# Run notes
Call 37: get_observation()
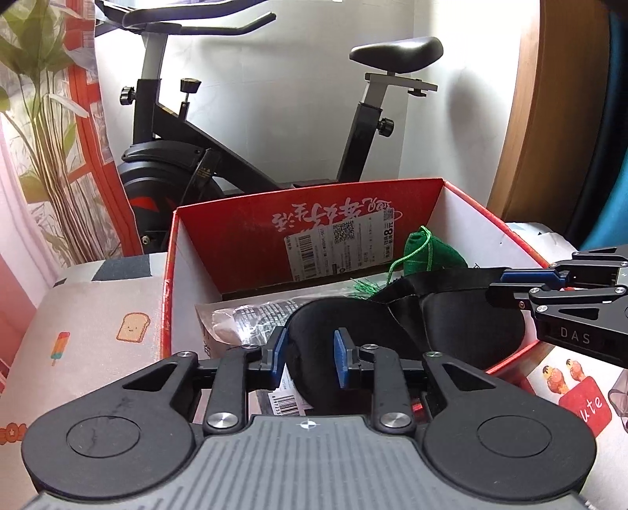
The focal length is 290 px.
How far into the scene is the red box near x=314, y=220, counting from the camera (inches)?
12.0
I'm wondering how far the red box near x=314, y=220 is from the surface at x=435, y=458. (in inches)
10.8
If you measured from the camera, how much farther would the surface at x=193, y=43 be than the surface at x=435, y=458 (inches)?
26.4
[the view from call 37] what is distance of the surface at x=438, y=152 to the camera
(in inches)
32.2
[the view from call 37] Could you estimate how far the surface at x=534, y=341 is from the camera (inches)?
5.4
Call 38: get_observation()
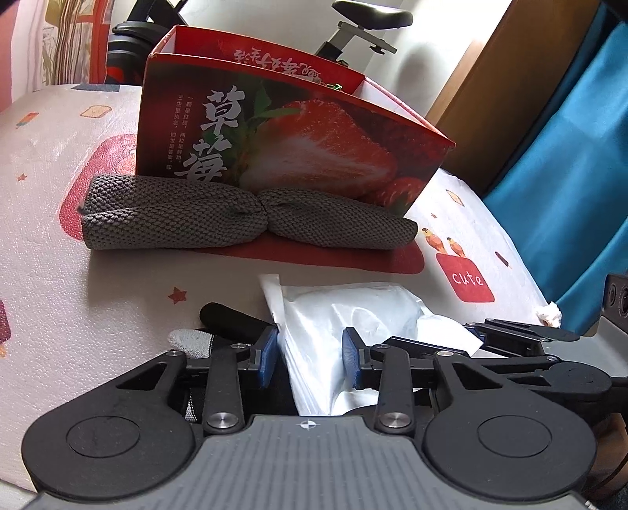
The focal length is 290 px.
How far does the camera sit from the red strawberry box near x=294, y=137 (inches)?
8.8
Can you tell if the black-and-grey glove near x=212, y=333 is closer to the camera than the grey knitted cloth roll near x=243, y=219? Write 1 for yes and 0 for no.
1
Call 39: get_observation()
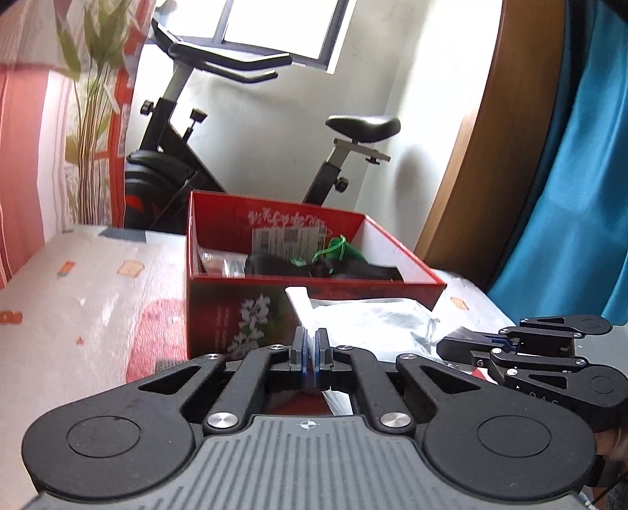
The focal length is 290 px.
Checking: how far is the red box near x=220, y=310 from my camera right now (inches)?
9.9
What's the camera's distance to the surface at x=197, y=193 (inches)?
16.0
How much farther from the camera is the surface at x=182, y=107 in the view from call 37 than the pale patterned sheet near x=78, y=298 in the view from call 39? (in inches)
12.2
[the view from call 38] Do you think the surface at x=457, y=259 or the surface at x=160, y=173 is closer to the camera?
surface at x=160, y=173
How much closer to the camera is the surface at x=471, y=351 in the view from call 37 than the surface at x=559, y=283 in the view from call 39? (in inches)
9.9
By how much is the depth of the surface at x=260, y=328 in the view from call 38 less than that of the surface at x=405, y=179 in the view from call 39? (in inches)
30.4
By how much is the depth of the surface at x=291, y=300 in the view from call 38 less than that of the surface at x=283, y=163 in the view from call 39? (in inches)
38.6
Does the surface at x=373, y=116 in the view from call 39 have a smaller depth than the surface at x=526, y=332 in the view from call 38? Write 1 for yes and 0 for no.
0
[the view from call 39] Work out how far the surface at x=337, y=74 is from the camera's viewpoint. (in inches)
40.7
